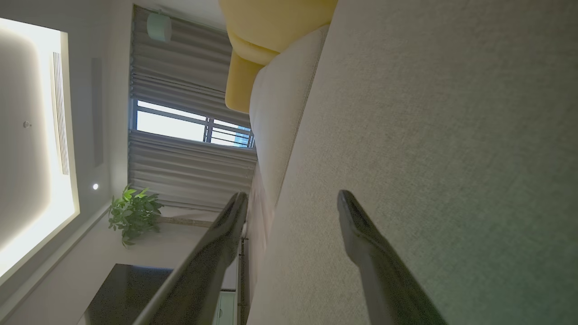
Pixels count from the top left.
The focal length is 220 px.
**in the picture how much farther away the spot at pixel (51, 93) is than the spot at pixel (352, 48)
[inches] Roughly is fine. Just the number.**
76

**Tell me how far into the scene the spot at pixel (160, 178) sits, measured from the camera. [inches] Roughly is fine. Just the number.**
152

**What depth does the camera see the spot at pixel (462, 163) at, in inches? Roughly is fine. Just the number.**
4

**The spot at pixel (299, 94) and the spot at pixel (138, 255): which of them is farther from the lens?**
spot at pixel (138, 255)

**What's the z-distance of the spot at pixel (495, 274) from the camera, in inches? Roughly is fine. Just the number.**
4

